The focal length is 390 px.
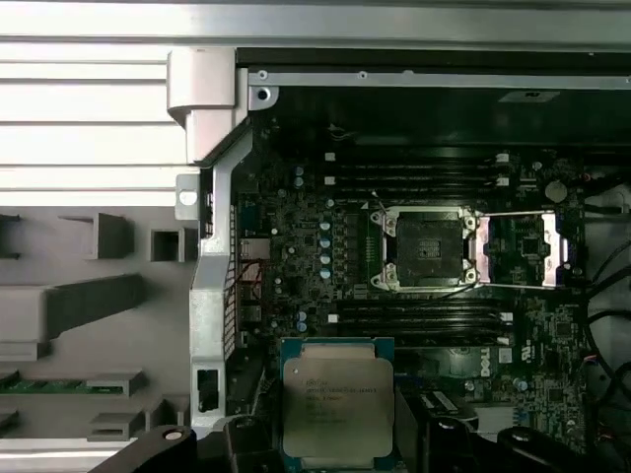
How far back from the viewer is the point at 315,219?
0.341m

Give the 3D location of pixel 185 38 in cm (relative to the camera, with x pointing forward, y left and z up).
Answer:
(36.2, 11.9, 18.8)

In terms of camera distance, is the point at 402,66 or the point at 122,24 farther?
the point at 122,24

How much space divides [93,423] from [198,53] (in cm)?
30.9

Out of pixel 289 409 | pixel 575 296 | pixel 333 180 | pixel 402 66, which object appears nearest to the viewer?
pixel 289 409

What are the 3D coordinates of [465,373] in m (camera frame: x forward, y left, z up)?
(0.343, -0.134, -0.118)

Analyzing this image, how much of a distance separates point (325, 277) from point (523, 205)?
0.188 m

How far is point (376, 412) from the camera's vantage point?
0.149 meters

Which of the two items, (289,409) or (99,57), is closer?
(289,409)

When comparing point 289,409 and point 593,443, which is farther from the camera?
point 593,443

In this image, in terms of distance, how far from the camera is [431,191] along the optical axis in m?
0.343

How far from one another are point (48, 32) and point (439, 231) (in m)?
0.401

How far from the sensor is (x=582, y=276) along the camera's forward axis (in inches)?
13.62

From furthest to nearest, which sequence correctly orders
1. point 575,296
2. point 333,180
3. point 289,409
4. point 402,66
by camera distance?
point 575,296, point 333,180, point 402,66, point 289,409

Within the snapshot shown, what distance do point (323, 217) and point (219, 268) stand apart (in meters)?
0.158

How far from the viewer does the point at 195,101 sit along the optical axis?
7.48 inches

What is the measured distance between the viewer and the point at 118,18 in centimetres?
36.1

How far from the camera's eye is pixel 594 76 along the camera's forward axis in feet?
0.644

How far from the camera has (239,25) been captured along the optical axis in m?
0.363

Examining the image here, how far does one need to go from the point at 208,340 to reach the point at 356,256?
0.576ft

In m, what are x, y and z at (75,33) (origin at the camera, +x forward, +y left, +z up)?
(0.360, 0.221, 0.192)

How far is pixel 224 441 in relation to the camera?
0.106 meters

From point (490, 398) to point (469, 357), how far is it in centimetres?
4.1
